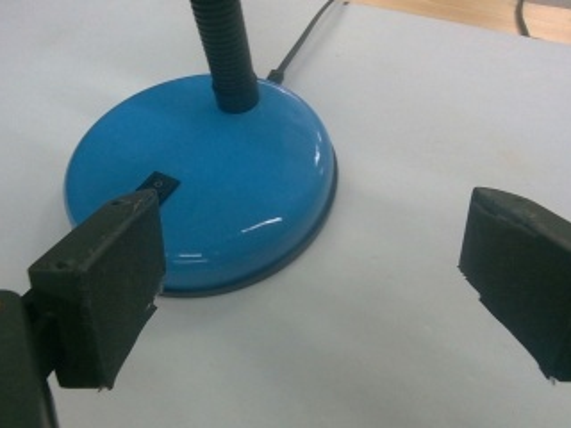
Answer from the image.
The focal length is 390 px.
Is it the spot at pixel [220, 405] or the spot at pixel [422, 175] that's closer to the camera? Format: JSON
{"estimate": "spot at pixel [220, 405]"}

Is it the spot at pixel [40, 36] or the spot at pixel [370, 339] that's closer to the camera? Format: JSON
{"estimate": "spot at pixel [370, 339]"}

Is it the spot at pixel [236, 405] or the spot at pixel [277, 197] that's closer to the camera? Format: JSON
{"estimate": "spot at pixel [236, 405]"}

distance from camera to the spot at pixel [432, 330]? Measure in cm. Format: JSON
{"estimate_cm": 16.1}

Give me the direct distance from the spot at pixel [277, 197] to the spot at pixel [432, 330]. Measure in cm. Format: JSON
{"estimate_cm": 8.8}

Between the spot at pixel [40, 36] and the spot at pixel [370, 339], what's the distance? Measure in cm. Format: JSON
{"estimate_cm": 35.4}

